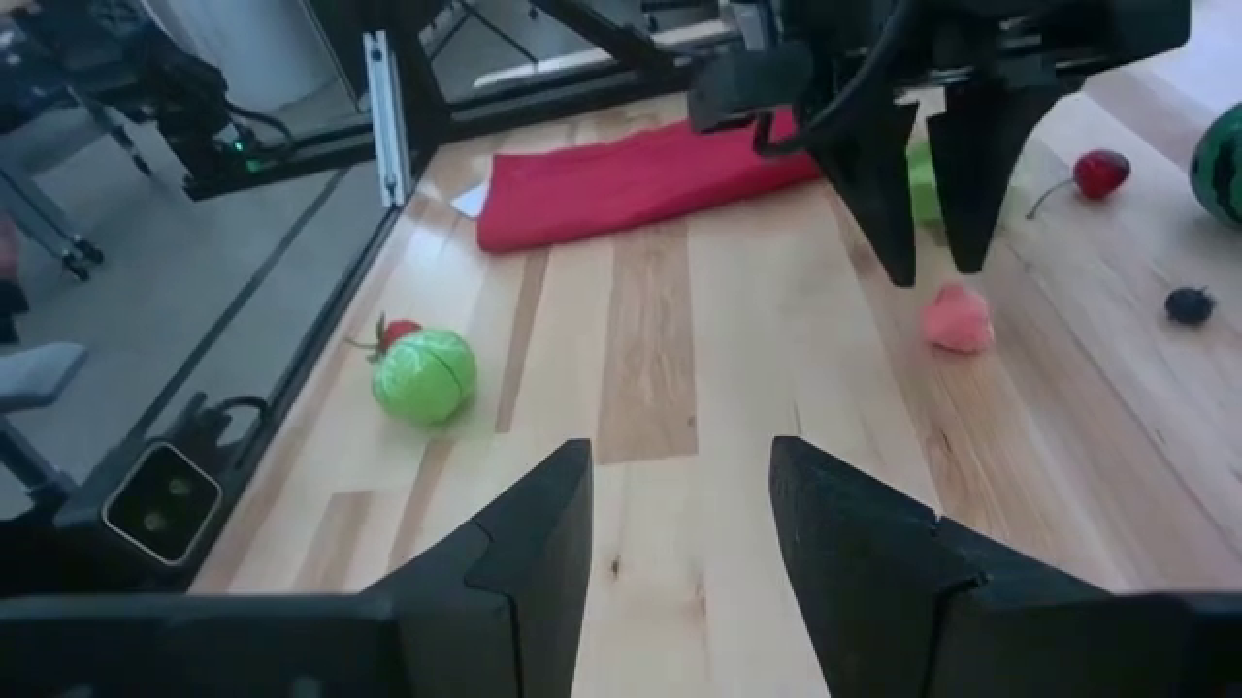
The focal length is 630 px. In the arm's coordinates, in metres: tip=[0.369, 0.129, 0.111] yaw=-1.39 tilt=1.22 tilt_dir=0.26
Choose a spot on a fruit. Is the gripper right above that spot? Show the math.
Fruit: at (953, 318)
Spot straight below the gripper: below the picture
Gap right in the picture ≈ 0.109 m
Gap up in the picture ≈ 0.140 m
Picture right, in the arm's axes = (cos(yaw), sin(yaw)) = (cos(-1.39), sin(-1.39)) = (0.180, -0.984)
Picture up, in the arm's axes = (-sin(yaw), cos(yaw)) = (0.984, 0.180)
Move = gap right * picture right + gap up * picture up = 0.109 * (0.180, -0.984) + 0.140 * (0.984, 0.180) = (0.157, -0.082) m
Target = tip + move = (0.369, 0.129) + (0.157, -0.082) = (0.526, 0.047) m
Length of the move = sqrt(0.157^2 + (-0.082)^2) = 0.177 m
Lined up (within 0.02 m)? 0.177 >= 0.02, so no
